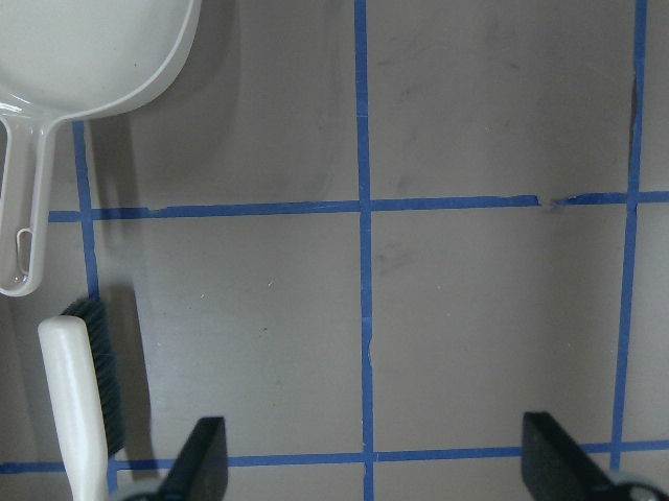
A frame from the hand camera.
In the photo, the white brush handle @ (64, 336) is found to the left of the gripper.
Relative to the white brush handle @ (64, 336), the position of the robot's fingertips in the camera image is lower.
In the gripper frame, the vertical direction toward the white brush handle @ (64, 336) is down.
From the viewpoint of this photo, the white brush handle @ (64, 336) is 39cm away.
